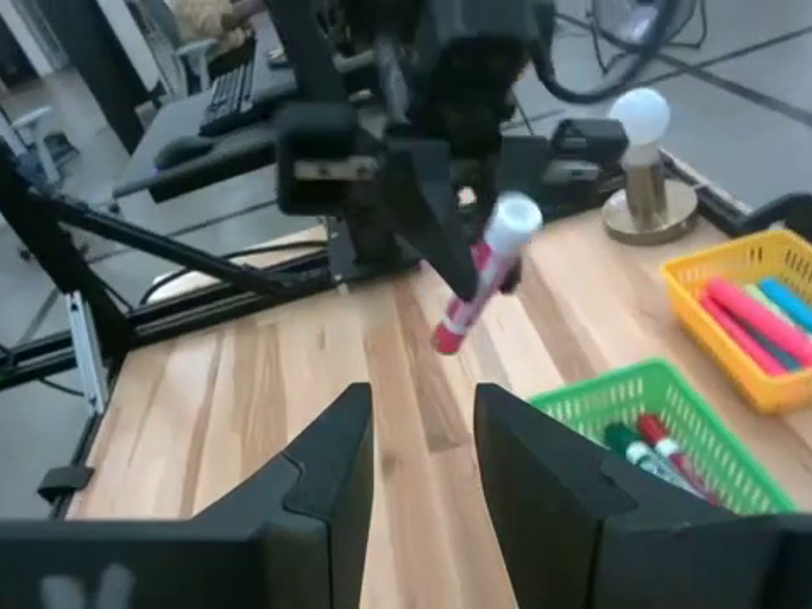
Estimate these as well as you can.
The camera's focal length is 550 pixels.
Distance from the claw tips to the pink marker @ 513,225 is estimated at 0.144 m.
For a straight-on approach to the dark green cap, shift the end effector 0.174 m to the right and 0.176 m down.
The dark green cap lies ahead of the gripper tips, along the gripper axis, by 0.254 m.
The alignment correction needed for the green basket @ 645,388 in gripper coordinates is 0.195 m to the right and 0.145 m down.
